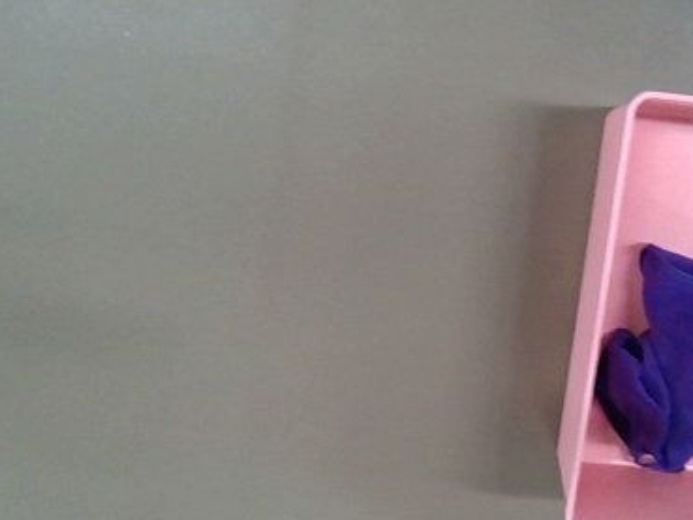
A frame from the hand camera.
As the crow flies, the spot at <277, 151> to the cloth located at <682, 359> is 353 mm.
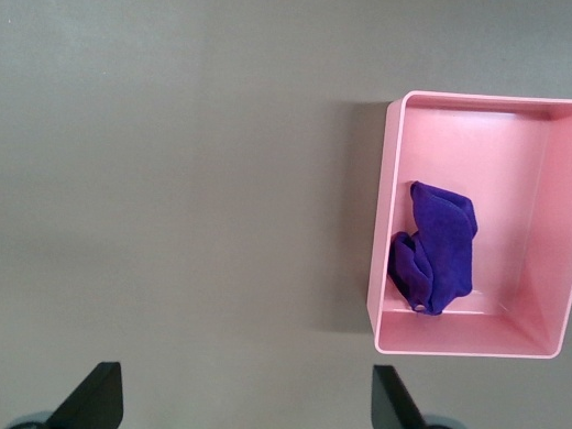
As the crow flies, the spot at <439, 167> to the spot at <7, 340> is 688 mm.
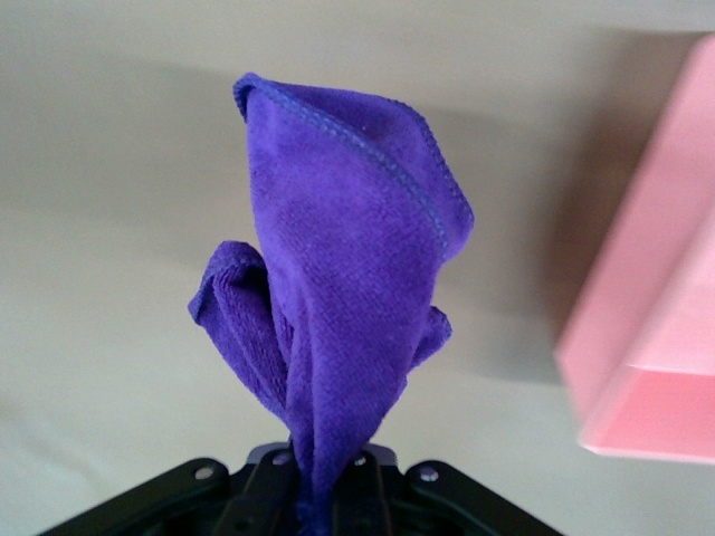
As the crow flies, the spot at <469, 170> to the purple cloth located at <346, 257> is 247 mm.
